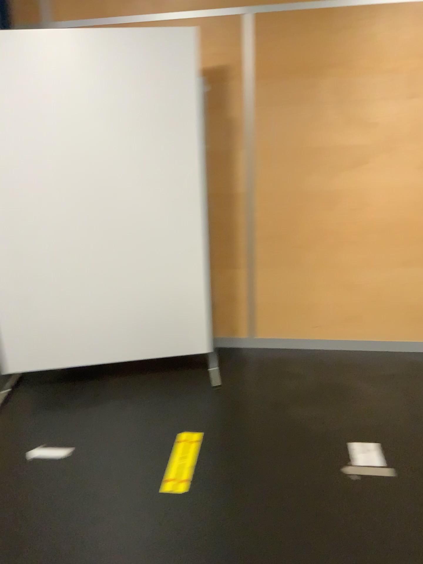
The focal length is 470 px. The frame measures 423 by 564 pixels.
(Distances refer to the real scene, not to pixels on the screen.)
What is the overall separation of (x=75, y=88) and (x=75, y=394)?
5.51 feet

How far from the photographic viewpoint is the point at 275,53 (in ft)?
8.73

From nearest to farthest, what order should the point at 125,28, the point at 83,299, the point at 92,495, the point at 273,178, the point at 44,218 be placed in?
the point at 92,495 < the point at 125,28 < the point at 44,218 < the point at 83,299 < the point at 273,178

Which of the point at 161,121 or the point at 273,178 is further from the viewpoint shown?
the point at 273,178

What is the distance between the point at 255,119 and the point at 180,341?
4.62 ft

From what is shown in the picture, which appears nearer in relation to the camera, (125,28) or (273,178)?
(125,28)

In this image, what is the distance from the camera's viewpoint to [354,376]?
2.79 meters

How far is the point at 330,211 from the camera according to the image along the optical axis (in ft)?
9.49

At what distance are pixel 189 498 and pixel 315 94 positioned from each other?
7.24 ft

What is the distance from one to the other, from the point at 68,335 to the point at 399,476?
186 cm

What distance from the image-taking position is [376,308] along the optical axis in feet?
9.96

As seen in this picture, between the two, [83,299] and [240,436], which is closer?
[240,436]

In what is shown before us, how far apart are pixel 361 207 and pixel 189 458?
175cm

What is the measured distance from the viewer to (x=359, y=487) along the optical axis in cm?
195

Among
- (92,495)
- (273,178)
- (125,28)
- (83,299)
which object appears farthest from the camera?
(273,178)

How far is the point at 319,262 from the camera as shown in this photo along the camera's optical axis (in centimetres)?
300

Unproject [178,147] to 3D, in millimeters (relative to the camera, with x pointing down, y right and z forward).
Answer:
(-686, -172, 2516)

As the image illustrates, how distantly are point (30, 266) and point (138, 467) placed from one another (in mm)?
1206

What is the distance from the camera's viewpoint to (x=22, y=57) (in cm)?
227

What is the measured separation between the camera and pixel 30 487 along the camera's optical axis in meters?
2.04

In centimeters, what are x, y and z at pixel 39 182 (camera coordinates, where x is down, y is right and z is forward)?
(-49, -90, 247)

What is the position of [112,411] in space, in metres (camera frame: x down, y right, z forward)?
(0.74, -0.53, 2.56)

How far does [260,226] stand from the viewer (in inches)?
117
